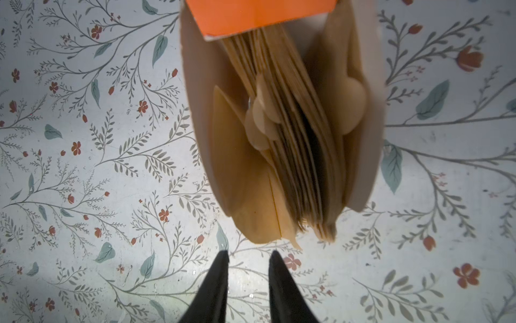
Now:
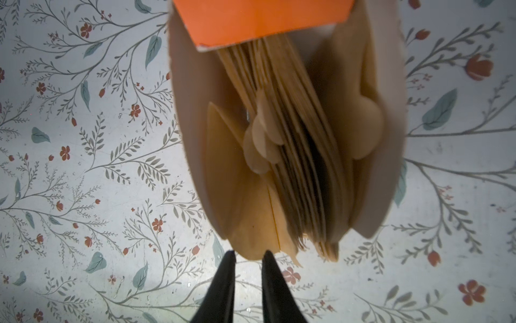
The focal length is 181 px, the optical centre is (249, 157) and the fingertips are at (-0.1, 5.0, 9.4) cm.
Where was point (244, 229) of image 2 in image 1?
[247, 212]
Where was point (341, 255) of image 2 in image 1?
[340, 240]
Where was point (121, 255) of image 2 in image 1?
[129, 245]
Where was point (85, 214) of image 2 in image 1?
[95, 206]
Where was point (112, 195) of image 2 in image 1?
[121, 187]
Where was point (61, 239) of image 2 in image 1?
[72, 231]
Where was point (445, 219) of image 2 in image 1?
[440, 205]
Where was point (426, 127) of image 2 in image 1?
[420, 117]
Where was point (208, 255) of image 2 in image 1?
[212, 243]
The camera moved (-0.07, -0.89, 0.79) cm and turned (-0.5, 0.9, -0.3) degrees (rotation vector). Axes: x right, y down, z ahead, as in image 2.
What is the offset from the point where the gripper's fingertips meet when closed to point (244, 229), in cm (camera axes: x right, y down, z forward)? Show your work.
Same point in image 1: (247, 212)
Lens distortion: small, but non-square pixels can throw off triangulation
Depth by eye ≈ 9.0 cm
Right of the camera ≈ -0.2 cm
Down from the camera ≈ 3.3 cm
Offset = (right, down, depth) − fingertips = (-0.2, 3.3, 9.0) − (-0.1, 5.0, 9.4) = (-0.1, -1.7, -0.4) cm
Between the fingers? maybe
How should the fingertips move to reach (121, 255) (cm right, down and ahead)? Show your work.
Same point in image 1: (129, 245)
Lens distortion: small
With the camera's turn undone = (129, 245) rotated by (0.5, -0.9, 0.3) degrees = (125, 243)
Parallax in y = 243 − 255 = -12 px
Pixels from centre = 243 − 157 = 86 px
Depth = (focal length × move down − pixels from centre × move ahead) / parallax = (181 × (-0.89) − 86 × 0.79) / (-12) = (-161.09 − 67.94) / (-12) = -229.03 / (-12) = 19.1 cm
Right of the camera ≈ -13.5 cm
Down from the camera ≈ 9.7 cm
Offset = (right, down, depth) − fingertips = (-13.5, 9.7, 19.1) − (-0.1, 5.0, 9.4) = (-13.4, 4.7, 9.7) cm
Between the fingers? no
